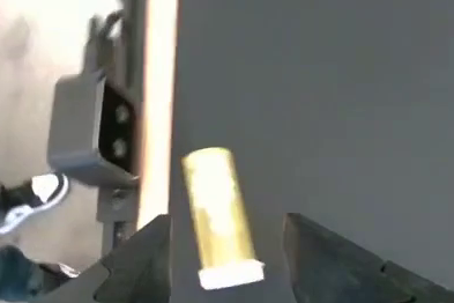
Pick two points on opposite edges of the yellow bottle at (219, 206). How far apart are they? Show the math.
Real span ≈ 6.3 cm
Opposite edges: (210, 148), (233, 286)
Span in the image = √((233 - 210)² + (286 - 148)²) = 140 px
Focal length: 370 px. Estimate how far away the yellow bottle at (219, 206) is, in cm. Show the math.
Depth = focal length · real span / span in the image = 370 · 6.3 / 140 = 16.6 cm
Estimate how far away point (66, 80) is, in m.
0.173
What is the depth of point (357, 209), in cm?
17.3
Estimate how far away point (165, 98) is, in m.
0.213
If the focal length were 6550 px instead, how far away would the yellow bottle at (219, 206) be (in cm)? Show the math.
Depth = focal length · real span / span in the image = 6550 · 6.3 / 140 = 294.8 cm
